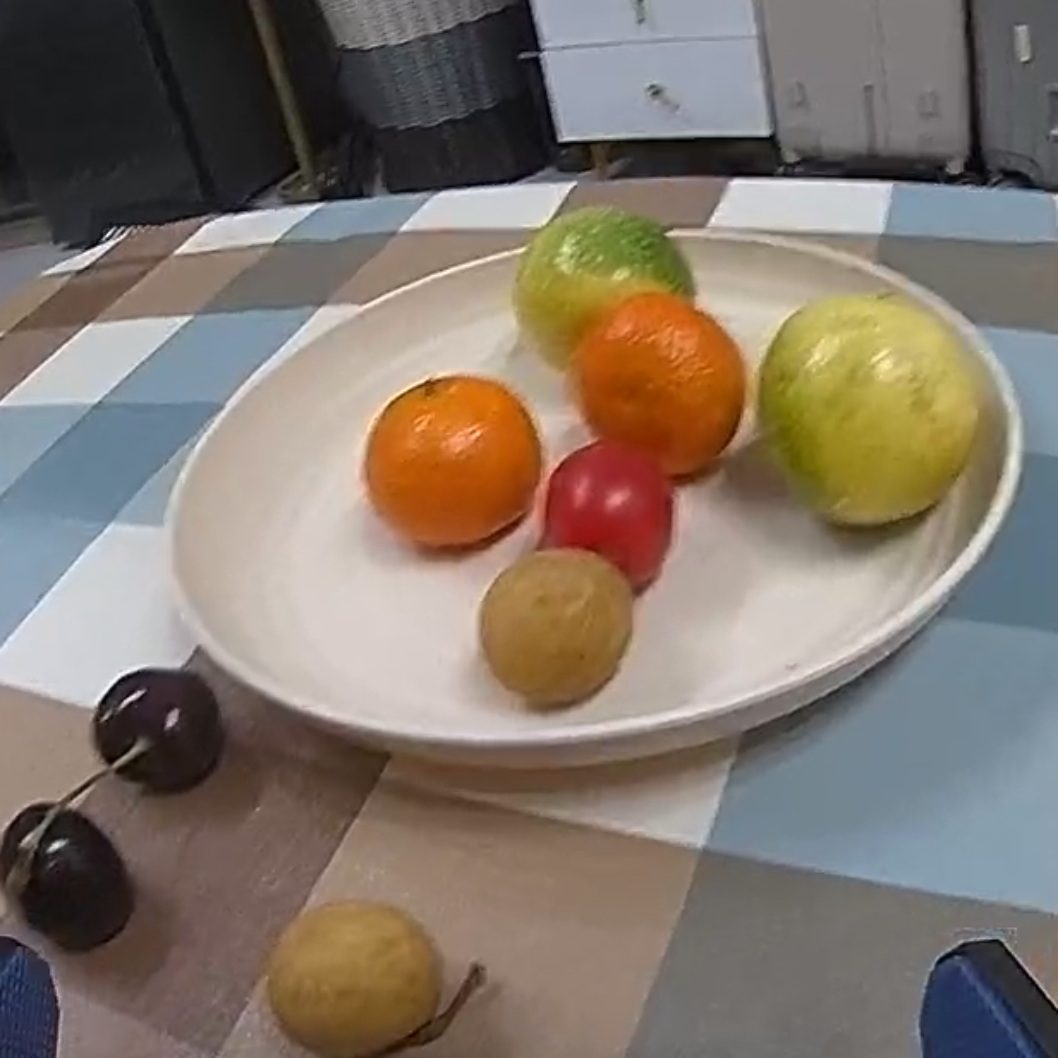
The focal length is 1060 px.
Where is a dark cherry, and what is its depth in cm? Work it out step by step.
Position in the image: (158, 722)
Opposite edges: (158, 668), (158, 792)
Size in the image = 792 - 668 = 124 px
True size ≈ 2.9 cm
Distance from the camera = focal length × true size / size in the image = 1060 × 2.9 / 124 = 24.8 cm
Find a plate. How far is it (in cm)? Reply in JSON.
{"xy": [768, 607], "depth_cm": 23.9}
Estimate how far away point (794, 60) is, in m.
1.471
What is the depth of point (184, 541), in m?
0.267
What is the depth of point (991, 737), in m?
0.202
